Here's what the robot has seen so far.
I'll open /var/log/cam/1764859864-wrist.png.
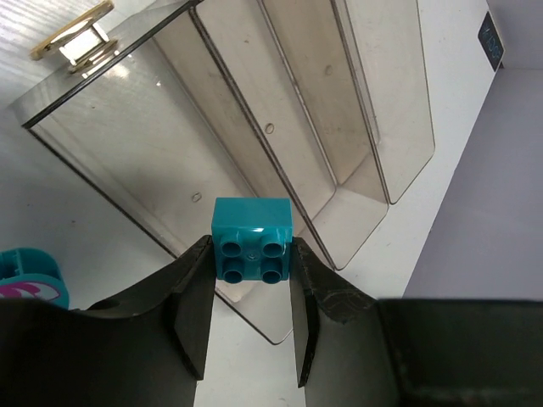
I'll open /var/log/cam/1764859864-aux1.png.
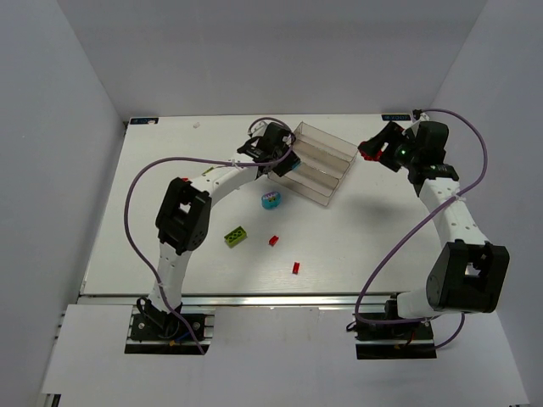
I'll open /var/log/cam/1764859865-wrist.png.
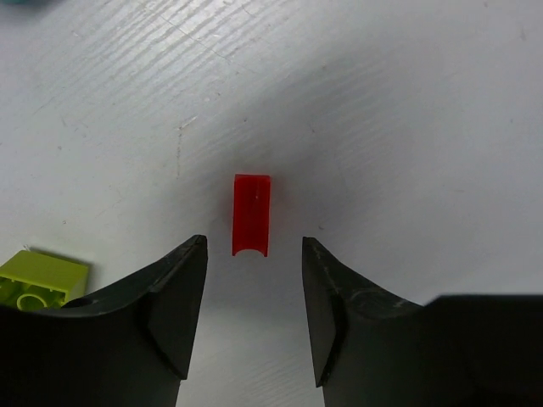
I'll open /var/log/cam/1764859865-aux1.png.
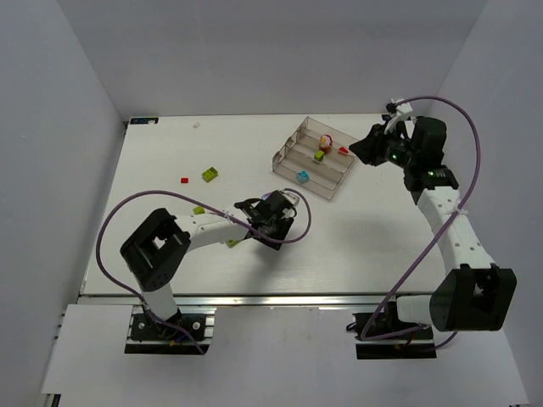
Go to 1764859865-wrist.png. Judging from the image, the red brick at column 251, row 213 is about 33 mm long.
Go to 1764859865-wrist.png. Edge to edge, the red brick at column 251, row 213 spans 16 mm.
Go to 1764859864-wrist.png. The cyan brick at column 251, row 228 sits 127 mm from the camera.
